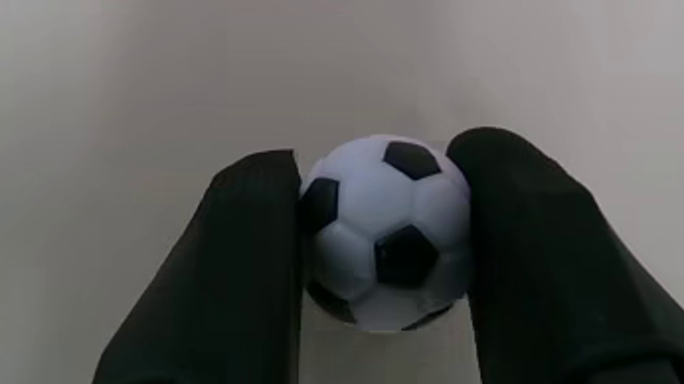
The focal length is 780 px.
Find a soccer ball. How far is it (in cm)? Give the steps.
Position in the image: (388, 230)
Edge pixels: (383, 135), (389, 331)
Size in pixels = √((389 - 383)² + (331 - 135)²) = 196 px
Physical size ≈ 2.2 cm
Depth = focal length × physical size / size in pixels = 780 × 2.2 / 196 = 8.8 cm
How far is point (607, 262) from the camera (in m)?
0.07
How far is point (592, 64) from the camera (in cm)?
12.1
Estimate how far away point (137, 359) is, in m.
0.06
